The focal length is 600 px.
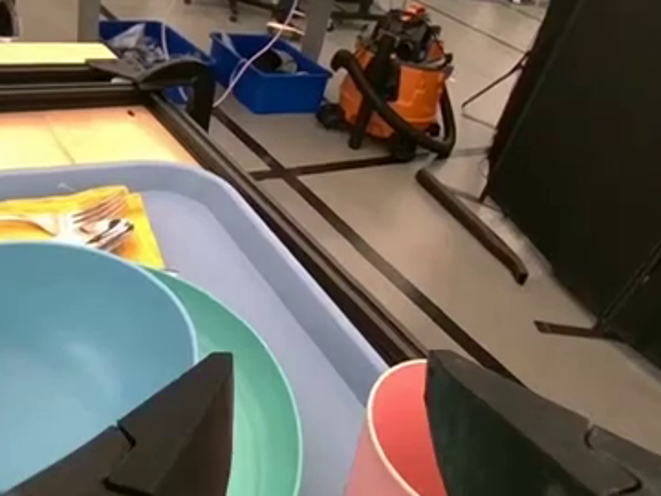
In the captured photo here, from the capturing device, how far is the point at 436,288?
6.803 ft

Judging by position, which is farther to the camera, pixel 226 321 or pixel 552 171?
pixel 552 171

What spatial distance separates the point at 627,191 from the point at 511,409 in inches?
89.03

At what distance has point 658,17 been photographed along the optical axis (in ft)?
6.750

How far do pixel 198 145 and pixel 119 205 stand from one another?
148mm

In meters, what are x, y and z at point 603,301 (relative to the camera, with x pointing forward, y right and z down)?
(2.166, 0.949, 0.189)

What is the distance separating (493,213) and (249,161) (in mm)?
1091

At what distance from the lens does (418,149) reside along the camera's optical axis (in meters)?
3.016

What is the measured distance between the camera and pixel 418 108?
2.866m

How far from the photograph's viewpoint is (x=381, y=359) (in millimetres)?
390

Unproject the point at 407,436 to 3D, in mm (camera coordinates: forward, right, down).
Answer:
(272, 35, 87)

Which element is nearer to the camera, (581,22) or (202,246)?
(202,246)

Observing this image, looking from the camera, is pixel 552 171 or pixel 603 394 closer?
pixel 603 394

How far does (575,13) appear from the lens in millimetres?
2379

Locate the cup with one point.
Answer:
(405, 478)

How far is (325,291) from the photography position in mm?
431

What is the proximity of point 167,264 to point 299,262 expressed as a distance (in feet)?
0.329

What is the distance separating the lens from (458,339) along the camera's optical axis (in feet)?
6.141
